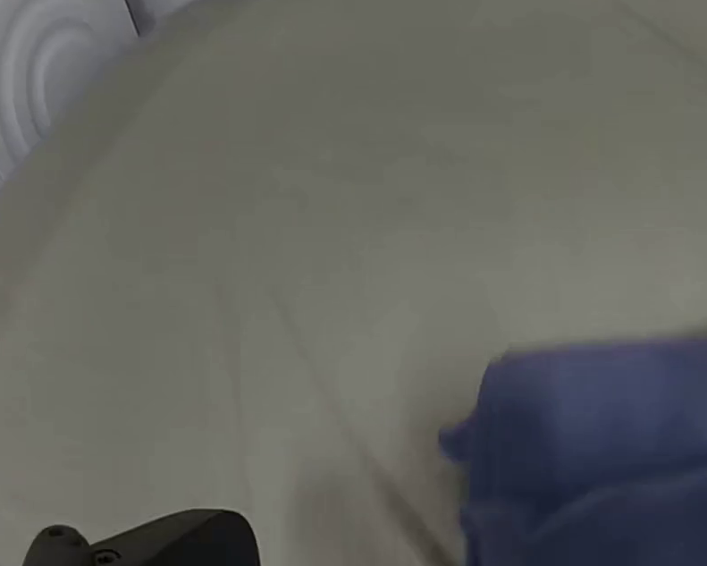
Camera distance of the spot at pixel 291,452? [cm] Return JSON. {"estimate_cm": 25.7}
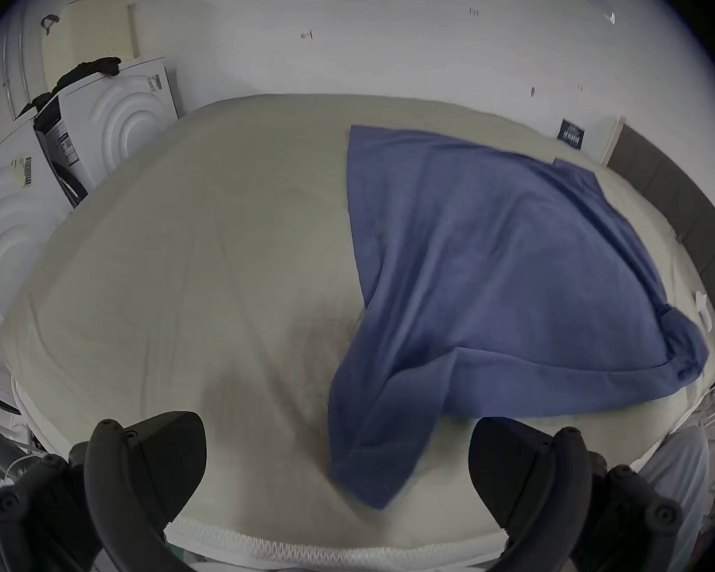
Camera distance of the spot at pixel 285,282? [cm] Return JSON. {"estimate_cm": 16.4}
